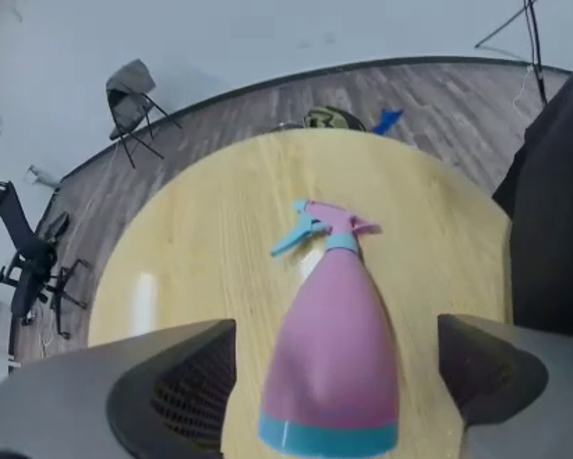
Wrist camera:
1. I'm checking: the surface at (352, 85) further than 3 feet from the camera? True or false?
True.
2. What's the camera's distance to the surface at (498, 99) (feet)?
Roughly 4 feet.
3. Report the point-to-point distance between the surface at (501, 60) and the surface at (392, 262). [feet]
Roughly 11 feet.
4. If I drew a straight line from the surface at (167, 124) to the surface at (352, 85), how long would it be (feet)?
Roughly 8 feet.
5. Is the surface at (392, 262) less than 0.51 feet away from where the picture was taken? True or false?
False.
6. Say which is nearer to the lens: the surface at (167, 124) or the surface at (414, 343).
The surface at (414, 343).
7. What's the camera's distance to the surface at (501, 60) (feet)?
Roughly 4 feet.
